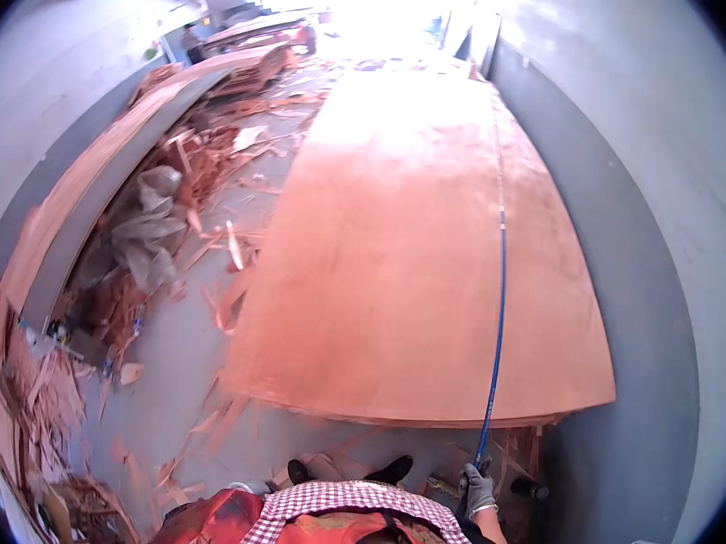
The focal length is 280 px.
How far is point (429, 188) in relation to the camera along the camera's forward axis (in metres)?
1.12

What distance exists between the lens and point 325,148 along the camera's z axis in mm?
1277

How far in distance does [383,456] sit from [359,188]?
123.8cm

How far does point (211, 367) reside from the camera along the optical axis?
1273mm

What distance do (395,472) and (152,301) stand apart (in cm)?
185.9

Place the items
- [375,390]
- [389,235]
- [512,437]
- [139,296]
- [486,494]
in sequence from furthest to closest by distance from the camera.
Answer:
[139,296] > [512,437] > [389,235] > [375,390] > [486,494]

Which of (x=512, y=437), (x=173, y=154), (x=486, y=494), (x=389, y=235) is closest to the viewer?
(x=486, y=494)

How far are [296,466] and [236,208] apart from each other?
1.80 metres

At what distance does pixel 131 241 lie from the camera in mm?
1523

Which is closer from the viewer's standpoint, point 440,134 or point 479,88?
point 440,134

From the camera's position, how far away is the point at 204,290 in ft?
5.35

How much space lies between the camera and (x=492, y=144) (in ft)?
4.27

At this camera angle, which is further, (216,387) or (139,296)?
(139,296)

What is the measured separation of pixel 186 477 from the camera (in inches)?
40.30

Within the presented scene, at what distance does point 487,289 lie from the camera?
0.89 metres

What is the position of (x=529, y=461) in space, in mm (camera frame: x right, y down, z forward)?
(860, 962, 996)

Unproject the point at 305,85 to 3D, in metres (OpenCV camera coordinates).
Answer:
(-0.813, -2.720, 3.352)

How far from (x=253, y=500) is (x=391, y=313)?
0.69 m

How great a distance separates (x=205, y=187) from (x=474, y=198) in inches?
76.31

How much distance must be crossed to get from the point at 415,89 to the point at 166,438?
2.93 meters

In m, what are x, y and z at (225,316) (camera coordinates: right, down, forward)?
(-0.790, 0.258, 1.468)

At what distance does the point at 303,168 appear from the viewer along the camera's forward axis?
121.8cm

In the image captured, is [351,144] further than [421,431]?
Yes
